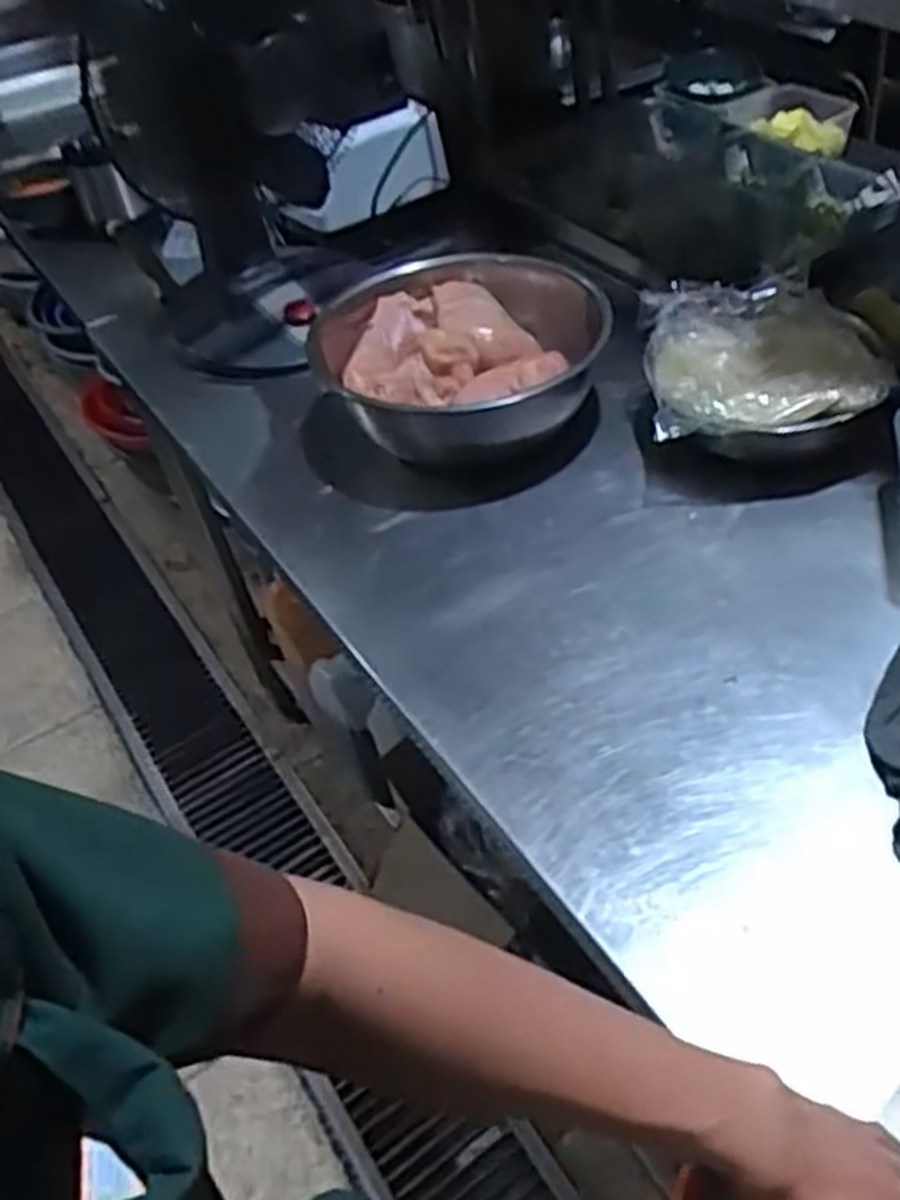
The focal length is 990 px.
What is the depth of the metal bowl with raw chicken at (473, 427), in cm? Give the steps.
Opposite edges: (307, 340), (609, 340)
Physical size ≈ 34.4 cm
Apparent size = 609 - 307 = 302 px
Distance from the camera = focal length · physical size / apparent size = 990 · 34.4 / 302 = 112.8 cm
